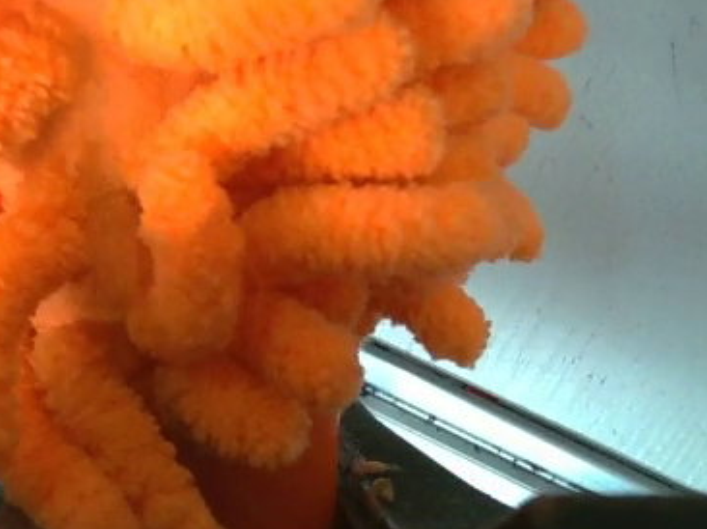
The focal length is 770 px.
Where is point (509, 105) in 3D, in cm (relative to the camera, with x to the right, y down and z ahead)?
(1.6, -1.7, 8.4)

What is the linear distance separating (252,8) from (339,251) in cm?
2.2

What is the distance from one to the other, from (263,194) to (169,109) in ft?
0.039

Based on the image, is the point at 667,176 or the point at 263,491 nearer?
the point at 263,491

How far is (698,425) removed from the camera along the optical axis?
26.1cm

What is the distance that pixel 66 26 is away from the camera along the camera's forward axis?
0.209ft

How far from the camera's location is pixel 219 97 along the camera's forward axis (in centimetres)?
6.6

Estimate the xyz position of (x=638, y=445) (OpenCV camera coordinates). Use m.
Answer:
(0.093, 0.060, 0.264)

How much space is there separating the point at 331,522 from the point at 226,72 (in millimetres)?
47

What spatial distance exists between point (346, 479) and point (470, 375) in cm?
18.6

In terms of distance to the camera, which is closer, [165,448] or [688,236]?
[165,448]

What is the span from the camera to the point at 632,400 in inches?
10.30

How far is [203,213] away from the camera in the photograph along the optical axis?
6.6 centimetres

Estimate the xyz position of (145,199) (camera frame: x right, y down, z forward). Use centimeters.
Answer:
(-1.8, -0.6, 6.6)

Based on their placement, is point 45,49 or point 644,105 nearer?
point 45,49

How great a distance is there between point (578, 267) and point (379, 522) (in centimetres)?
19.9

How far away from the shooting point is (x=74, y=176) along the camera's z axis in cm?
6.7

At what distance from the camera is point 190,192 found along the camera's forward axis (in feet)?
0.216

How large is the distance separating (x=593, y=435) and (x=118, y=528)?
0.229m

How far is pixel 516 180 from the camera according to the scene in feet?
0.831

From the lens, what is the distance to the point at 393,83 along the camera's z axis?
0.067m
